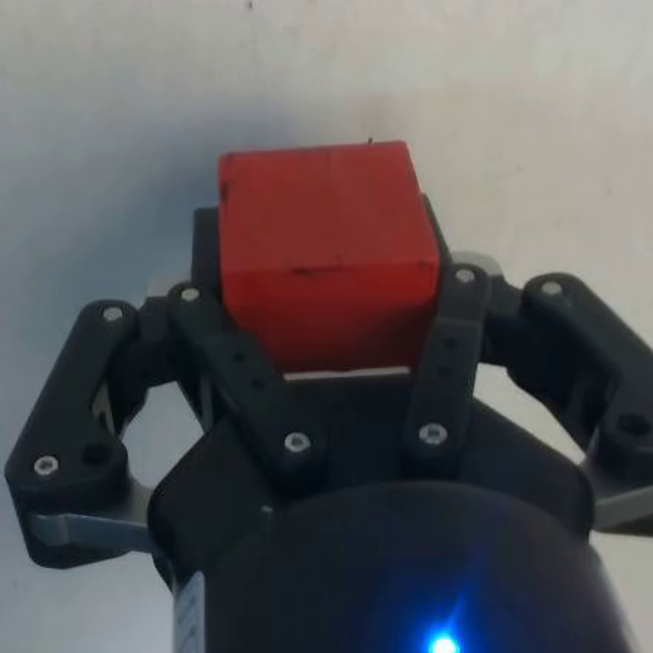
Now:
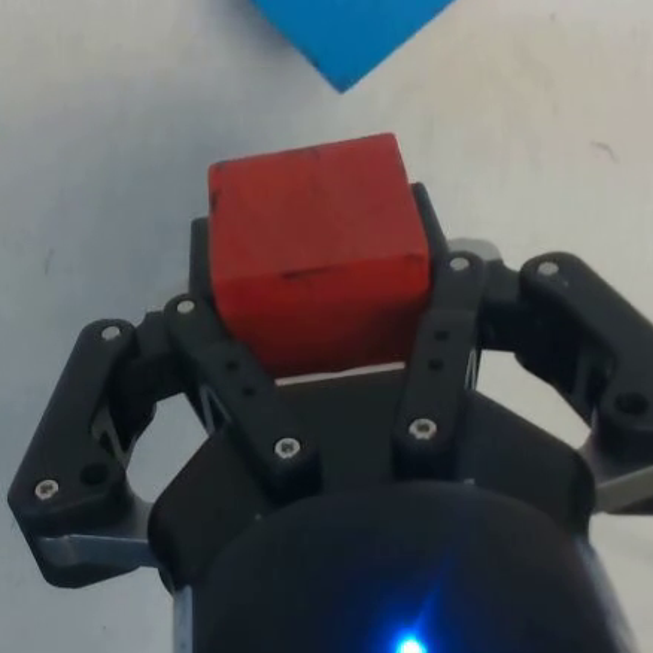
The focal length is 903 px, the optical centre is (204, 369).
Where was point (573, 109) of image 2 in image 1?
out of view
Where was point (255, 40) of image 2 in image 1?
out of view
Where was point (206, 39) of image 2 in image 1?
out of view
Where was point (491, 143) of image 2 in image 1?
out of view
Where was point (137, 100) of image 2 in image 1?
out of view
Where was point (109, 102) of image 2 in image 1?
out of view
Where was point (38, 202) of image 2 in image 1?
out of view
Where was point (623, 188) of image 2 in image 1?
out of view
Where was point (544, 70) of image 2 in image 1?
out of view
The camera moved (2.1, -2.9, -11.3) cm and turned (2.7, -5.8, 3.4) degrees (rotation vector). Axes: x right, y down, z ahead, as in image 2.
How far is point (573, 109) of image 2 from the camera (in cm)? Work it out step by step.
Same point in image 1: out of view, so can't triangulate
Estimated depth ~ 34.7 cm
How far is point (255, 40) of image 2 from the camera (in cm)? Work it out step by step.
Same point in image 1: out of view, so can't triangulate
Estimated depth ~ 32.5 cm
